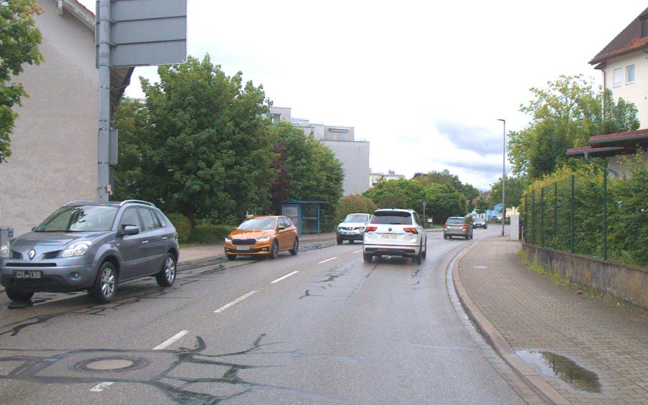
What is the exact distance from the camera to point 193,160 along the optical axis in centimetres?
3179

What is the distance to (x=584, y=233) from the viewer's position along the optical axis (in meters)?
13.8

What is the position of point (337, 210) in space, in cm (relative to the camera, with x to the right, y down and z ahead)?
(107, 61, 5610)

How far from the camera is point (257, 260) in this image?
21.7 m

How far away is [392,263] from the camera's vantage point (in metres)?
20.9

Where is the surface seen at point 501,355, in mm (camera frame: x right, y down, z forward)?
(1996, 1636, 7538)

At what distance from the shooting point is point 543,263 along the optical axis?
58.2 ft

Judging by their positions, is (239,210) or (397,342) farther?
(239,210)

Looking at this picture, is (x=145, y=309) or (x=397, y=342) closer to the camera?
(x=397, y=342)

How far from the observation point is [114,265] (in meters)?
11.3

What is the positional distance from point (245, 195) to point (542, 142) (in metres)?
25.9

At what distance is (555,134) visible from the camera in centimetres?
4944

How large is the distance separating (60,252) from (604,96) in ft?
137

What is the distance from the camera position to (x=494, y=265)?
20.0 metres

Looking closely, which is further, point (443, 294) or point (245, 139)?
point (245, 139)

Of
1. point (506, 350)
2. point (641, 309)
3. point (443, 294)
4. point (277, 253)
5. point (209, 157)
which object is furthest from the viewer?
point (209, 157)

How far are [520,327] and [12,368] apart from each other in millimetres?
6347

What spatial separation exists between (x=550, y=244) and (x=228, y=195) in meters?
17.7

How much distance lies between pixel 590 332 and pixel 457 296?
14.3 feet

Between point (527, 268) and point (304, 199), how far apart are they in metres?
31.3

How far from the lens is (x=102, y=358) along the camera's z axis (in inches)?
269

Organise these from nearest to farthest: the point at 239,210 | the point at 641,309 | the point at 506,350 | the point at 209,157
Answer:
the point at 506,350 < the point at 641,309 < the point at 209,157 < the point at 239,210

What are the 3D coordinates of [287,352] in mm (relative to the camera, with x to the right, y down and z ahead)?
(-397, 1544, 7187)
